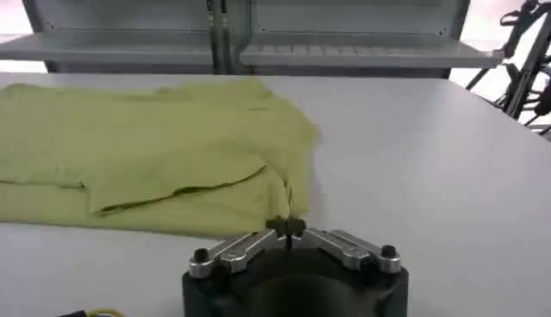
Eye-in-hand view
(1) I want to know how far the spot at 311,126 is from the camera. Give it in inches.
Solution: 15.6 inches
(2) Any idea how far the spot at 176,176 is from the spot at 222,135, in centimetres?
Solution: 9.4 centimetres
